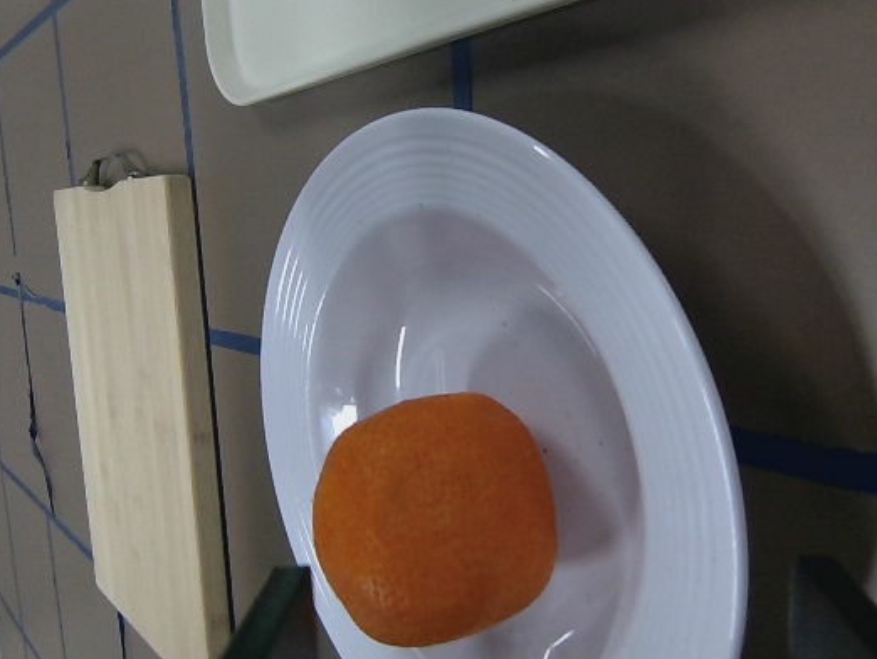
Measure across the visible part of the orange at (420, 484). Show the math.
Real span: about 6.6 cm
Endpoints: (390, 406), (477, 630)
Span in the image = sqrt((477 - 390)^2 + (630 - 406)^2) = 240 px
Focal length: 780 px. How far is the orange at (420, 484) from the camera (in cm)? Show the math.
Depth = focal length * real span / span in the image = 780 * 6.6 / 240 = 21.4 cm
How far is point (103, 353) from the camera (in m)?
0.55
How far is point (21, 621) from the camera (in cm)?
101.0
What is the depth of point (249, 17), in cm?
36.1
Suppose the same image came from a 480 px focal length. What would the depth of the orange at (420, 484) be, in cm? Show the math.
Depth = focal length * real span / span in the image = 480 * 6.6 / 240 = 13.2 cm
